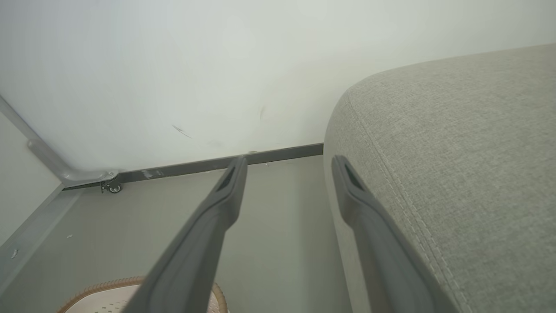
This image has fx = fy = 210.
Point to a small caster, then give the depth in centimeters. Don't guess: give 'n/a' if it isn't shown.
(114, 187), 78 cm

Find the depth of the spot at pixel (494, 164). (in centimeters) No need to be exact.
Approximately 15 cm.

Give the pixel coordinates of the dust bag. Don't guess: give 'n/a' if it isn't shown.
n/a

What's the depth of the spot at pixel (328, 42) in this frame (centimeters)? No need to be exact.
Approximately 52 cm.

